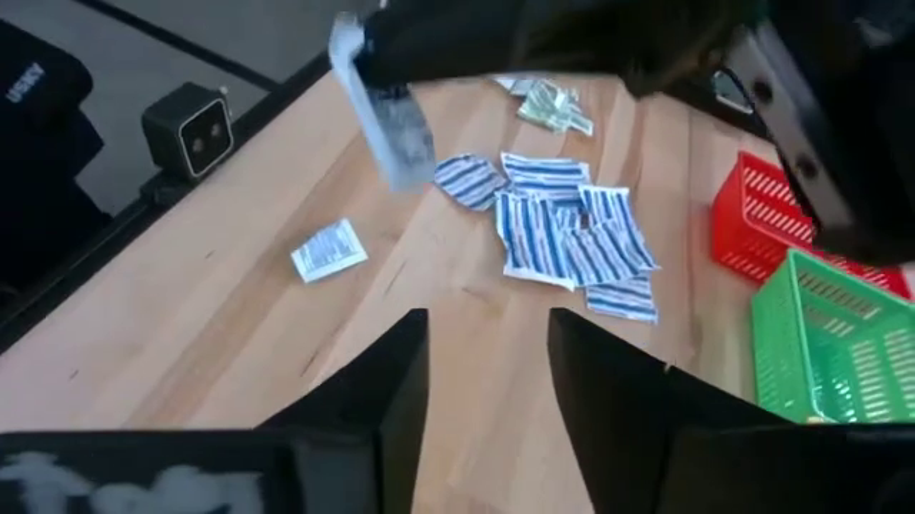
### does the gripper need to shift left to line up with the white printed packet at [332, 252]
yes

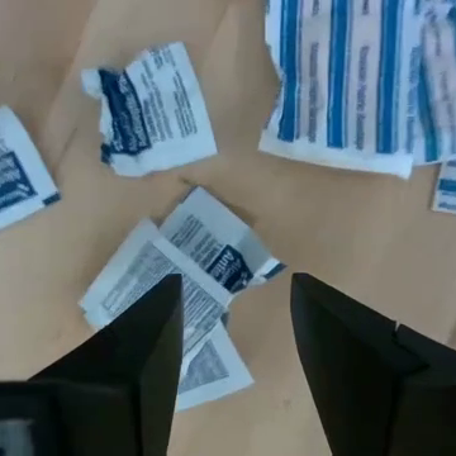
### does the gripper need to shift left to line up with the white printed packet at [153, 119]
yes

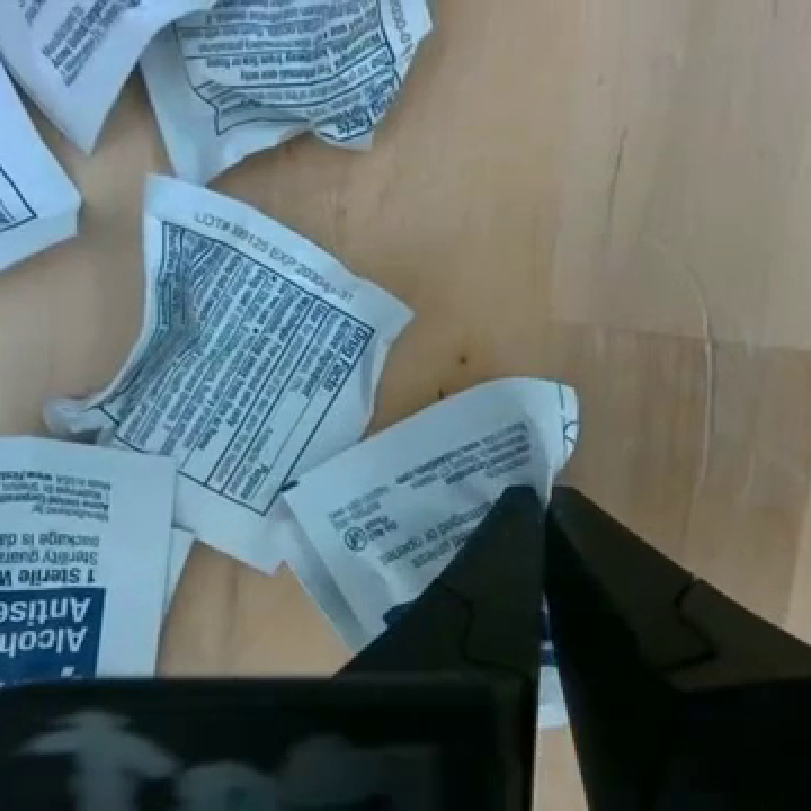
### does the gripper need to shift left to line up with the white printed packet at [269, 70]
yes

